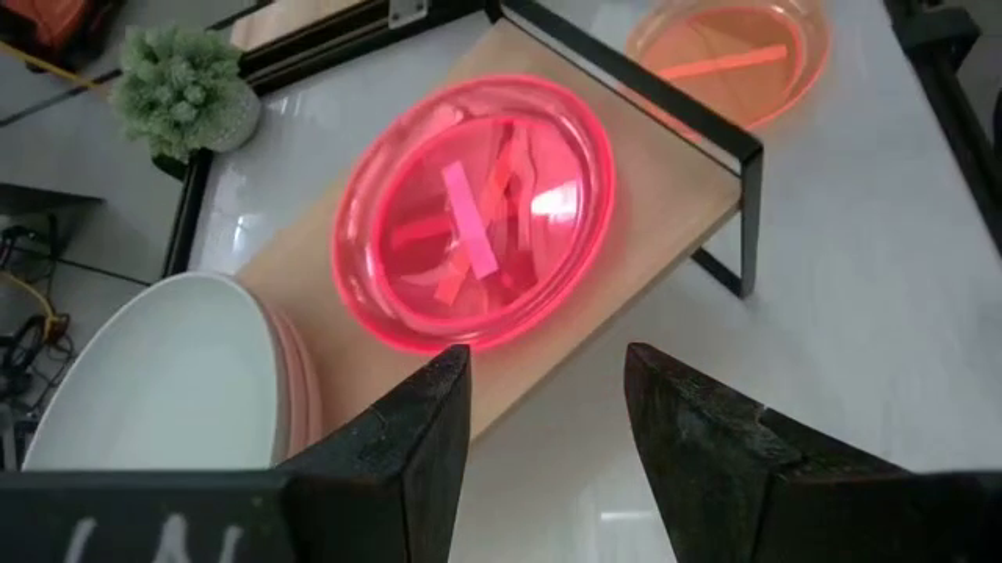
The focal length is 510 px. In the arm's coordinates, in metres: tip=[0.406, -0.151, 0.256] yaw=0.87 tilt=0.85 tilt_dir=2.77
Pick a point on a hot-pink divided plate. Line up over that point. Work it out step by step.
Hot-pink divided plate: pixel (476, 211)
Going straight down, the gripper lands at: (658, 475)
Offset right in the image ≈ -0.066 m
Offset up in the image ≈ 0.121 m
Image right, in the arm's axes = (cos(yaw), sin(yaw)) = (cos(0.87), sin(0.87)) = (0.645, 0.764)
Image up, in the arm's axes = (-sin(yaw), cos(yaw)) = (-0.764, 0.645)
Move = offset right × image right + offset up × image up = -0.066 × (0.645, 0.764) + 0.121 × (-0.764, 0.645) = (-0.135, 0.028) m
New position = tip + move = (0.406, -0.151) + (-0.135, 0.028) = (0.271, -0.123) m
Length of the move = √((-0.135)² + 0.028²) = 0.138 m
Lined up before the move (within 0.02 m)? 0.138 ≥ 0.02, so no
